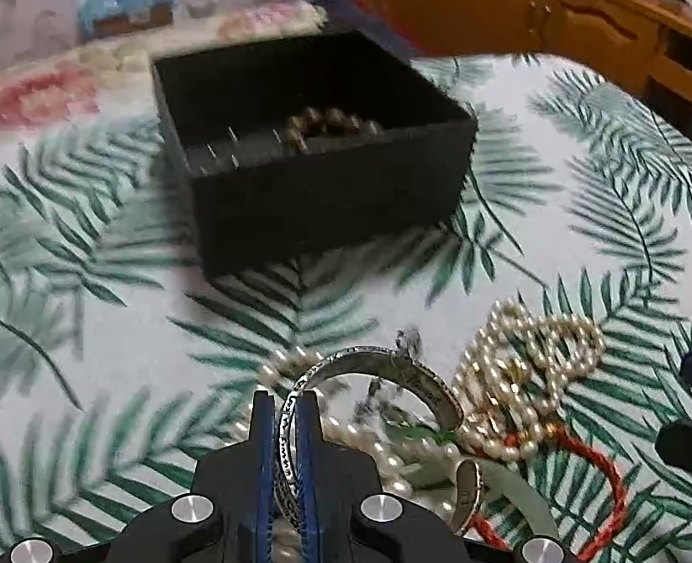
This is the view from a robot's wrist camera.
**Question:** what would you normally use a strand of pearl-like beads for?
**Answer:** It's normally worn as jewelry, such as around the neck or wrist.

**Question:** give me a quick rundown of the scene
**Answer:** A gripper is holding a silver-coloured bracelet above a table covered with a leaf-print cloth. Beaded strands, a red cord and other jewelry lie beneath it, and an open black box with a beaded piece inside sits further back. Brown wooden furniture is visible in the background.

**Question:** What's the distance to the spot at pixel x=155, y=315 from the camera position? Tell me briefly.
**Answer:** The depth is 202 mm.

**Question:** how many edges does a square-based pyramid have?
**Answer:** It has eight edges, four around the base and four rising to the apex.

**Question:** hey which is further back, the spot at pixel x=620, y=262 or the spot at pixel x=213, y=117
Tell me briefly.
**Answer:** That would be the spot at pixel x=213, y=117.

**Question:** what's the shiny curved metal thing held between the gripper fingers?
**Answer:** It's a silver-coloured open cuff bracelet with a patterned edge.

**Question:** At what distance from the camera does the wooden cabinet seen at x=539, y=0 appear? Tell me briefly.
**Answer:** It's about 1289 mm away.

